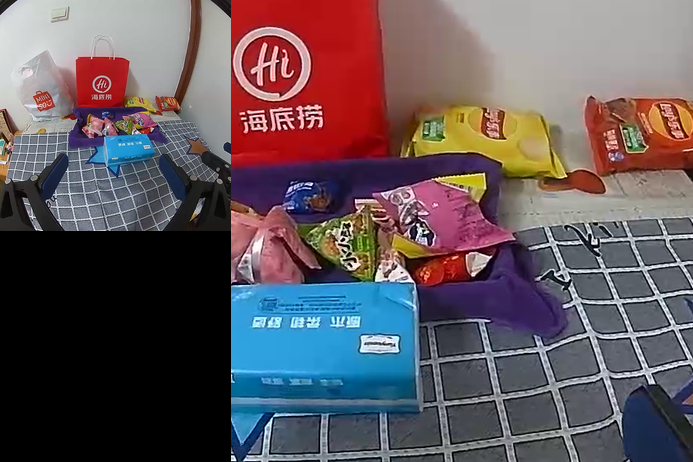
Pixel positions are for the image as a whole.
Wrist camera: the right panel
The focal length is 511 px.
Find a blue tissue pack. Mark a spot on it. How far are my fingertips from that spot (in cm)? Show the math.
Where the fingertips would meet: at (426, 386), depth ≈ 12.9 cm
Blue tissue pack: at (321, 349), depth ≈ 33.2 cm
Forward = object depth - fingertip depth = 33.2 - 12.9 = 20.3 cm
Right of the fingertips ≈ -6.9 cm
Down from the fingertips ≈ 3.3 cm
Total distance = sqrt(forward^2 + right^2 + down^2) = sqrt(20.3^2 + (-6.9)^2 + 3.3^2) = 21.7 cm
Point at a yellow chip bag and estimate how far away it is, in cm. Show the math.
Location: (482, 138)
Edges: (408, 132), (553, 147)
Apparent size = sqrt((553 - 408)^2 + (147 - 132)^2) = 146 px
Physical size ≈ 17.2 cm
Depth = focal length * physical size / apparent size = 511 * 17.2 / 146 = 60.2 cm
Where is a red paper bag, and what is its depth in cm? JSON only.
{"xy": [276, 56], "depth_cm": 48.3}
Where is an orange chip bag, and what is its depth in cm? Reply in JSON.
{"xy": [655, 134], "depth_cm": 59.7}
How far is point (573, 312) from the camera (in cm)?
41.8
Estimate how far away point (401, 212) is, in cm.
44.2
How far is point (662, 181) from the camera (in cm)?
58.5
